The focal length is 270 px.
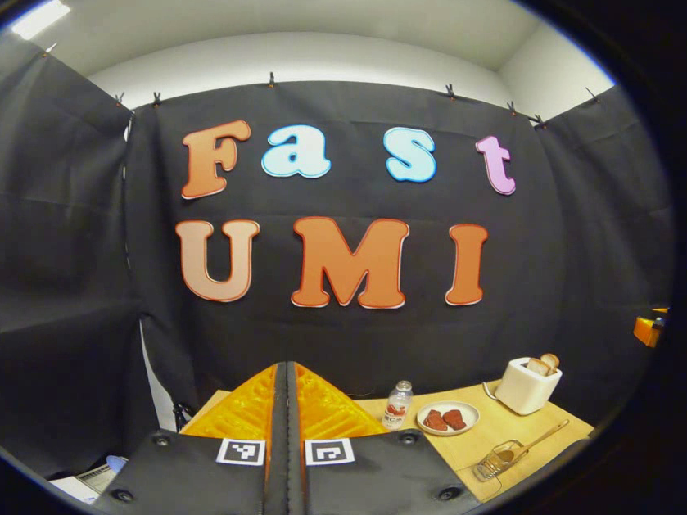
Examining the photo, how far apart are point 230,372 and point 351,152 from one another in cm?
97.6

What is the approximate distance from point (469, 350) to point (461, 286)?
0.929 feet

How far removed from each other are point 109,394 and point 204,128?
1176mm

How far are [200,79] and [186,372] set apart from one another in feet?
4.855

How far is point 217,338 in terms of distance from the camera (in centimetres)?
78.2

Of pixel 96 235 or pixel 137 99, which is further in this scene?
pixel 137 99

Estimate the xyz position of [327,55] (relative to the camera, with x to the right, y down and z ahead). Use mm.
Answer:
(4, -1049, 865)

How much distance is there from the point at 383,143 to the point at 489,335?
2.865 ft

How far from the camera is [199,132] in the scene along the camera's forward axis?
29.86 inches

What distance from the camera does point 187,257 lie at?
2.499 ft

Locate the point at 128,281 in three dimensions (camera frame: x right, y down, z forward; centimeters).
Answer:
(-78.3, 11.0, 72.2)

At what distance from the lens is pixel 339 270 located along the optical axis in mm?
794

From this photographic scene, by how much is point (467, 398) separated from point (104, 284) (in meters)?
1.350

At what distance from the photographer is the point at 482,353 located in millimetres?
850

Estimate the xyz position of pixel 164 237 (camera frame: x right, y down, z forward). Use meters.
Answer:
(-0.637, -0.083, 0.780)

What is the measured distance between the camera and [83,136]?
1.524 ft

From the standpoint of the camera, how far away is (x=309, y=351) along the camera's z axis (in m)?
0.793

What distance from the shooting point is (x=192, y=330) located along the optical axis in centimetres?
81.1

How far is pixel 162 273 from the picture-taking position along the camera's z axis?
2.565ft

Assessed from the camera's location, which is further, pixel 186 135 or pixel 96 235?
pixel 186 135
